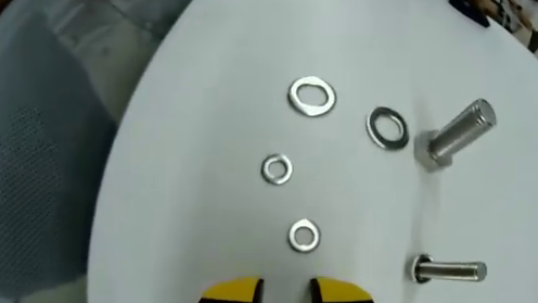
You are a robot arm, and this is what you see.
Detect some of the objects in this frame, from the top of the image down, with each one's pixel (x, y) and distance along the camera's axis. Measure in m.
- silver metal washer: [310, 111], 0.155 m
- silver metal washer: [402, 139], 0.150 m
- silver metal bolt: [435, 150], 0.132 m
- silver metal washer: [280, 180], 0.141 m
- silver metal washer: [304, 223], 0.133 m
- silver metal bolt: [423, 268], 0.112 m

